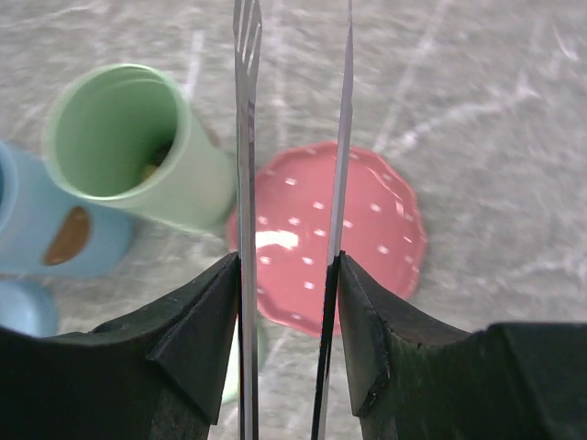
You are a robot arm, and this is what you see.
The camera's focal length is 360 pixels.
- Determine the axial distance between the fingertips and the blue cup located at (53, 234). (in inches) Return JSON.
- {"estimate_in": 3.8}
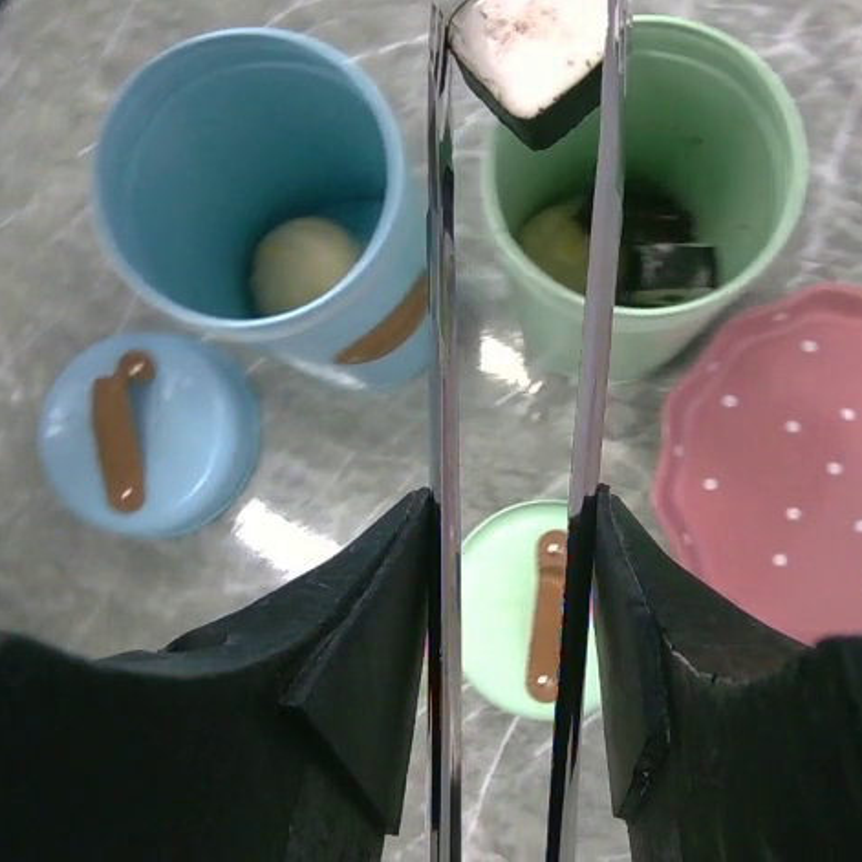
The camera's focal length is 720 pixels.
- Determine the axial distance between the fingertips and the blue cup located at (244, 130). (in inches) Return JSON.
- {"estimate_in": 7.5}
